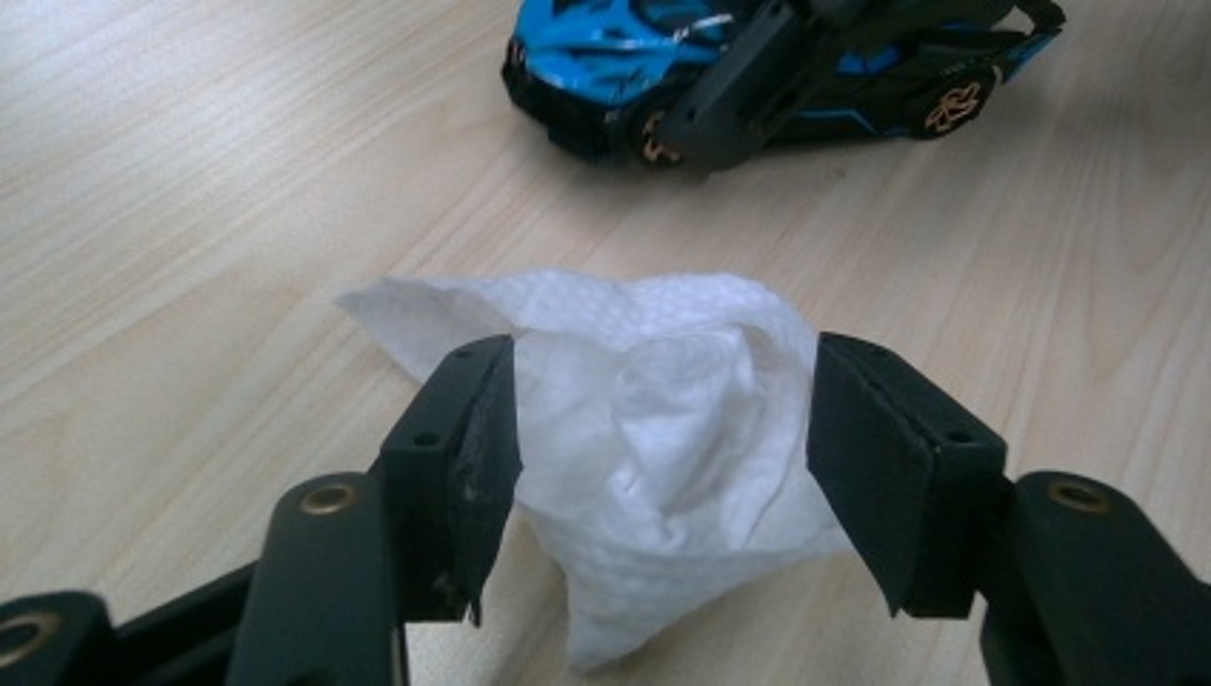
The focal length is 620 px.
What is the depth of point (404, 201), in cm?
16.6
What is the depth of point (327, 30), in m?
0.203
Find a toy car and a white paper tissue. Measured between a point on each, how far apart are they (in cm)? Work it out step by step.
Toy car: at (775, 70), depth ≈ 14.3 cm
White paper tissue: at (658, 450), depth ≈ 8.6 cm
Offset across the image ≈ 8.4 cm
Depth offset = 14.3 − 8.6 = 5.7 cm
Distance = √(offset across the image² + depth offset²) = √(8.4² + 5.7²) = 10.2 cm
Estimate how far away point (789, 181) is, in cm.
17.6
